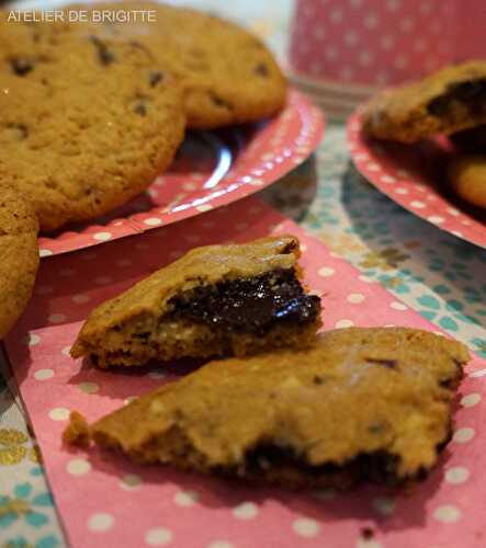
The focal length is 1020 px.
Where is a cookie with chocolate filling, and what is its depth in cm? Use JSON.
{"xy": [302, 413], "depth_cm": 20.5}
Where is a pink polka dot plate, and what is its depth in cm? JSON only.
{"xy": [208, 175], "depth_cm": 33.0}
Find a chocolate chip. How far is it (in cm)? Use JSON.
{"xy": [382, 362], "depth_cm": 21.9}
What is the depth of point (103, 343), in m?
0.235
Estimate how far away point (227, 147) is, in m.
0.351
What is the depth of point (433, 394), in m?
0.213
